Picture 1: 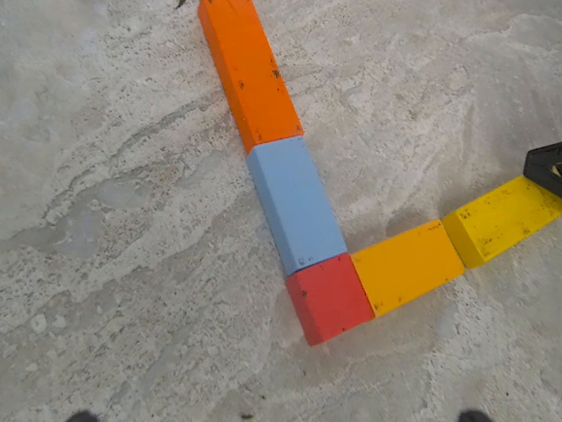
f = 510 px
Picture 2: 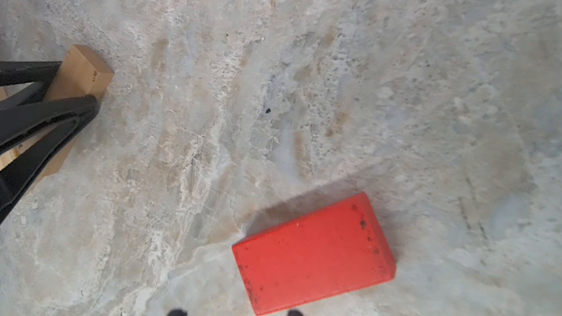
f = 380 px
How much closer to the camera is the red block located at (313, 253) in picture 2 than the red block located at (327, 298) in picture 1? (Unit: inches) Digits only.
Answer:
3.1
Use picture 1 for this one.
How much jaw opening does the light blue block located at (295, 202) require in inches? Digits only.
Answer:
1.3
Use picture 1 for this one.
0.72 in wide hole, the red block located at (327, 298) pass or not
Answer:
No
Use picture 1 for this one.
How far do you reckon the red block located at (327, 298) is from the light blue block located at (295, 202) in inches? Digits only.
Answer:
1.7
